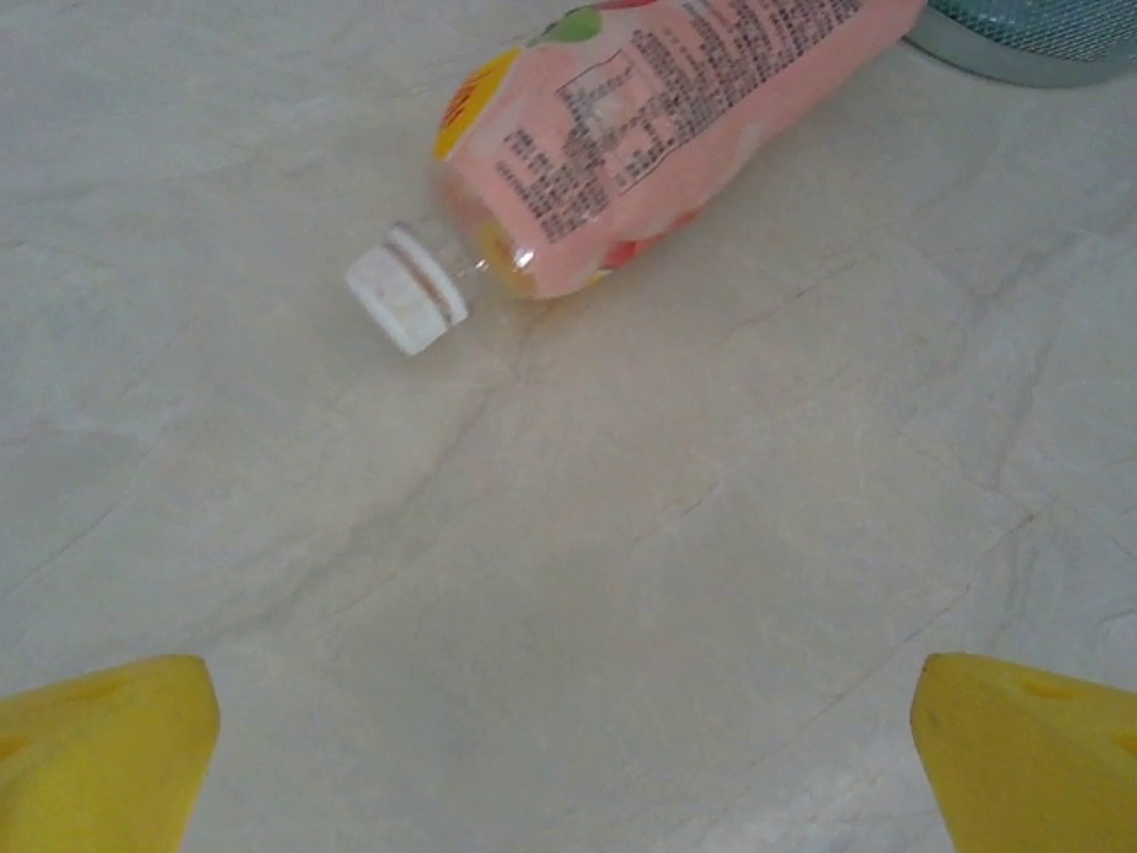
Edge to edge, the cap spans 28 mm.
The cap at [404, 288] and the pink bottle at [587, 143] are 59 mm apart.
